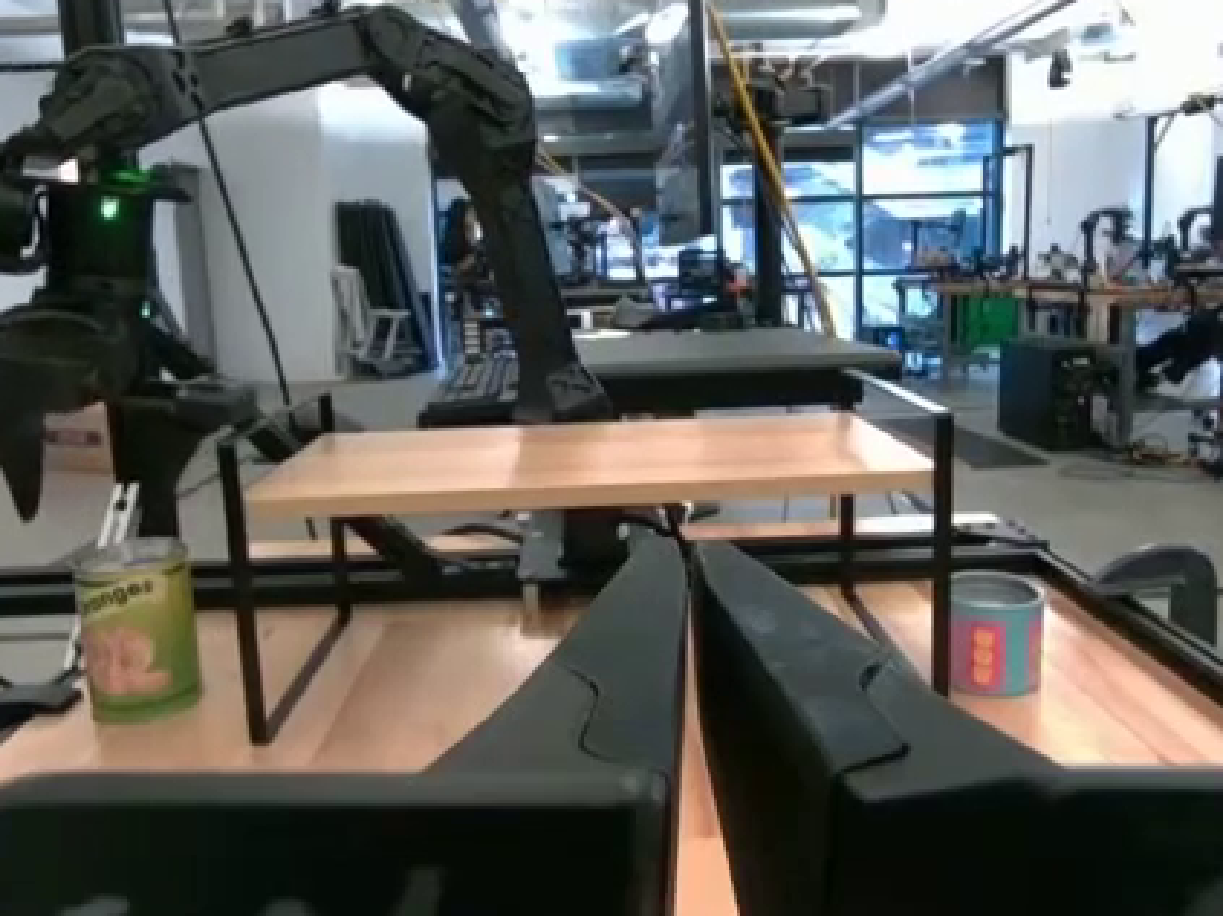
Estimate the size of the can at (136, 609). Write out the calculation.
True size ≈ 11.2 cm
Endpoints: (128, 538), (149, 716)
Apparent size = √((149 − 128)² + (716 − 538)²) = 179 px
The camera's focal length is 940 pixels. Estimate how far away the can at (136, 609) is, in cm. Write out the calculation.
Depth = focal length × true size / apparent size = 940 × 11.2 / 179 = 58.8 cm
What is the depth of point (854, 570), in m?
0.769
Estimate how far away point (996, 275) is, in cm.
544.2
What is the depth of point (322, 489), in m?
0.529
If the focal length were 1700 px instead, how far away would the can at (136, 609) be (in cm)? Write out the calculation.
Depth = focal length × true size / apparent size = 1700 × 11.2 / 179 = 106.4 cm
